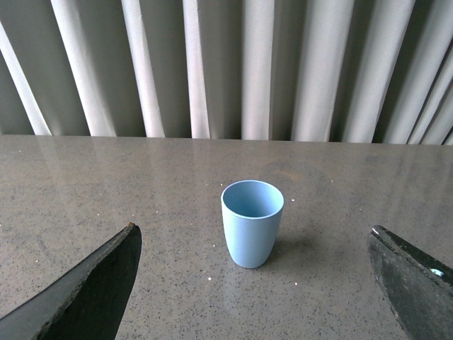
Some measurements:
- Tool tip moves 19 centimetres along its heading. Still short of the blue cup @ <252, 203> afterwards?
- Yes.
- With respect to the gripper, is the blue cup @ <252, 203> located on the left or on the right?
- Right.
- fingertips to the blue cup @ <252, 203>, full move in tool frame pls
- Right: 2.8 centimetres / down: 16.3 centimetres / forward: 24.3 centimetres.
